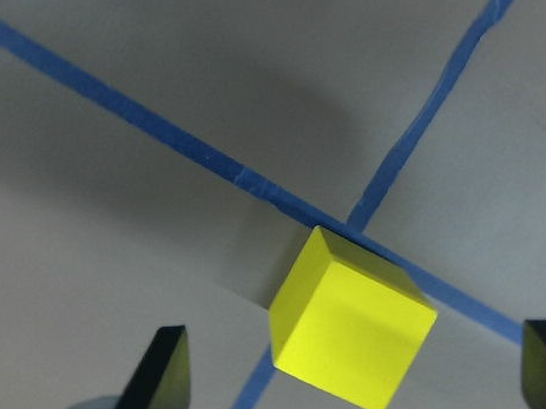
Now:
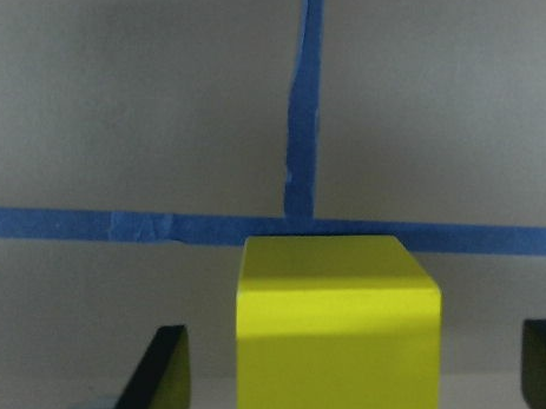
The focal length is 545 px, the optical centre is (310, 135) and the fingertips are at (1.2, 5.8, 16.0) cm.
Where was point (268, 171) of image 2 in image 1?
[351, 191]
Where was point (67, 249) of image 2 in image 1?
[204, 174]
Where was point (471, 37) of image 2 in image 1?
[510, 175]
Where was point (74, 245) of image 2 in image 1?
[210, 174]
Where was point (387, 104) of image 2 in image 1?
[441, 188]
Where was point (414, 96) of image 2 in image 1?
[460, 192]
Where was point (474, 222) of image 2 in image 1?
[454, 285]
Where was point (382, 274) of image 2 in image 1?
[405, 289]
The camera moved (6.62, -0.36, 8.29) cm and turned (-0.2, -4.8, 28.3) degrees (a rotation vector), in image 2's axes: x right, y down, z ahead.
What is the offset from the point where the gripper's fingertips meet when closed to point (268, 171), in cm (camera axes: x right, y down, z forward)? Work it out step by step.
In image 1: (351, 191)
Lens distortion: small
Without the rotation = (351, 191) rotated by (0.2, 4.8, -28.3) degrees = (417, 152)
Parallax in x = 417 − 268 = 149 px
Pixels from centre = 417 − 310 = 107 px
Depth = (focal length × move right − pixels from centre × move ahead) ÷ parallax = (545 × 6.62 − 107 × 8.29) ÷ 149 = (3607.9 − 887.03) ÷ 149 = 2720.87 ÷ 149 = 18.3 cm
Right of the camera = (x − centre x) × depth ÷ focal length = (268 − 310) × 18.3 ÷ 545 = -1.4 cm
Down from the camera = (y − centre y) × depth ÷ focal length = (171 − 135) × 18.3 ÷ 545 = 1.2 cm
From the fingertips = (right, down, depth) − fingertips = (-1.4, 1.2, 18.3) − (1.2, 5.8, 16.0) = (-2.6, -4.6, 2.3) cm
Would the fingertips close on that exact spot? no
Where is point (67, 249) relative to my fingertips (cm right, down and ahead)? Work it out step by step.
In image 1: (204, 174)
Lens distortion: small
Without the rotation = (204, 174) rotated by (0.2, 4.8, -28.3) degrees = (279, 206)
Parallax in x = 279 − 67 = 212 px
Pixels from centre = 279 − 310 = -31 px
Depth = (focal length × move right − pixels from centre × move ahead) ÷ parallax = (545 × 6.62 − (-31) × 8.29) ÷ 212 = (3607.9 − (-256.99)) ÷ 212 = 3864.89 ÷ 212 = 18.2 cm
Right of the camera = (x − centre x) × depth ÷ focal length = (67 − 310) × 18.2 ÷ 545 = -8.1 cm
Down from the camera = (y − centre y) × depth ÷ focal length = (249 − 135) × 18.2 ÷ 545 = 3.8 cm
From the fingertips = (right, down, depth) − fingertips = (-8.1, 3.8, 18.2) − (1.2, 5.8, 16.0) = (-9.3, -2.0, 2.2) cm
Would the fingertips close on that exact spot? no
